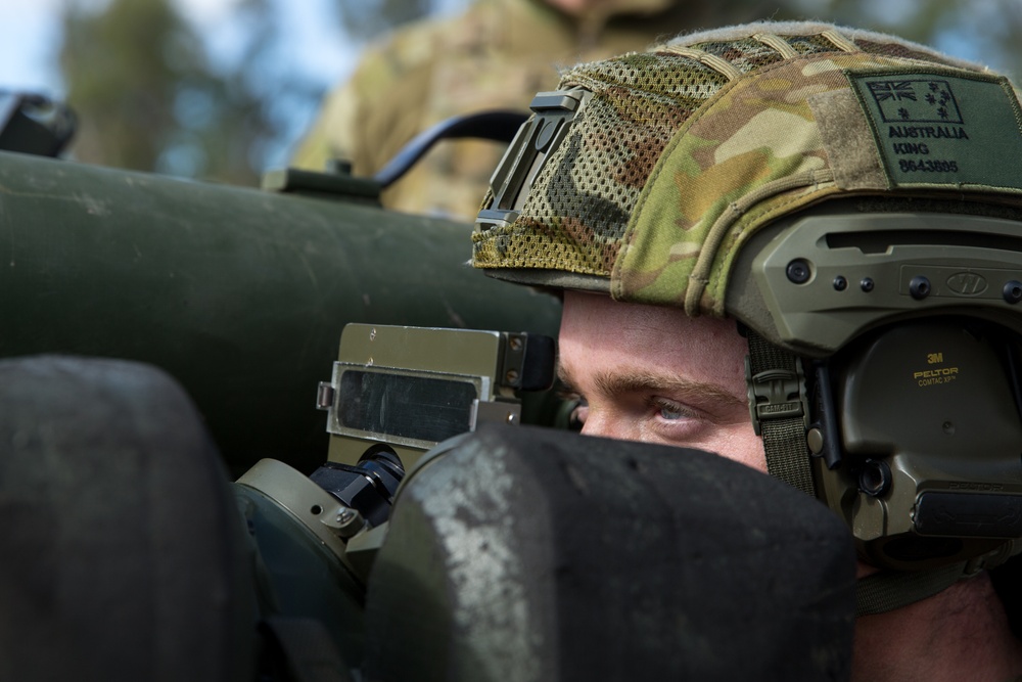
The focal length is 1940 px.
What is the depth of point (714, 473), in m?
0.64
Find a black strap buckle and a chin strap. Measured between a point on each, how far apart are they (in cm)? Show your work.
Black strap buckle: at (777, 395), depth ≈ 79.9 cm
Chin strap: at (795, 469), depth ≈ 79.4 cm
Difference in the image plane ≈ 3.1 cm
Depth difference = 79.9 - 79.4 = 0.5 cm
Total distance = √(difference in the image plane² + depth difference²) = √(3.1² + 0.5²) = 3.1 cm
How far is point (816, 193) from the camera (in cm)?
77.7
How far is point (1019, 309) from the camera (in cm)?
78.6
